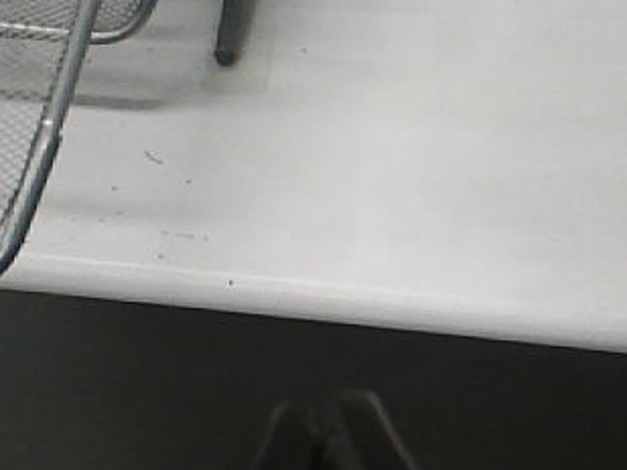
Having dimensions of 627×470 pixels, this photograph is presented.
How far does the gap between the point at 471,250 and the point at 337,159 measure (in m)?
0.072

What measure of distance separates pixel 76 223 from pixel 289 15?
0.469 ft

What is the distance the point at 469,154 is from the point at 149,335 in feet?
2.503

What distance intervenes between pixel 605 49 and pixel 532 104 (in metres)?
0.047

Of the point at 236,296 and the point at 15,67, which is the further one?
the point at 15,67

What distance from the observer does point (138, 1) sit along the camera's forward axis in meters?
0.414

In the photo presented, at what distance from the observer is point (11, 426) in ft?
3.868

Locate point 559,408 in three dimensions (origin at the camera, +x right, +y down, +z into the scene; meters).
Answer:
(0.263, 0.185, 1.077)

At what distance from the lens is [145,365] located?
3.913ft

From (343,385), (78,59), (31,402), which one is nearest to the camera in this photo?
(78,59)

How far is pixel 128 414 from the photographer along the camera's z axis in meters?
1.173

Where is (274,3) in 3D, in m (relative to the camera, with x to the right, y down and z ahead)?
(-0.019, -0.112, 0.479)

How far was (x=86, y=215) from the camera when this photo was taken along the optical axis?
1.403ft

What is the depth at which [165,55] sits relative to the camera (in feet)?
1.530

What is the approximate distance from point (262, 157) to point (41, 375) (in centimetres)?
85.1

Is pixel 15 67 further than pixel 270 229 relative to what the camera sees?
Yes

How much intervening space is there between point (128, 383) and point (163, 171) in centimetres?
79.4

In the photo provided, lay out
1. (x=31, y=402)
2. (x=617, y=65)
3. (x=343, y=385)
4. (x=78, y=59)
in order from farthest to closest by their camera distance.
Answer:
(x=31, y=402) → (x=343, y=385) → (x=617, y=65) → (x=78, y=59)

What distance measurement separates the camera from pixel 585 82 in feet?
1.469

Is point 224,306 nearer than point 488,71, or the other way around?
point 224,306

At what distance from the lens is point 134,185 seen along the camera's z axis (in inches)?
17.07

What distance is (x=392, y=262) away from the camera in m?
0.410

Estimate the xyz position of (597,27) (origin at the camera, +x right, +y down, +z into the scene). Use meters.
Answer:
(0.132, -0.097, 0.462)
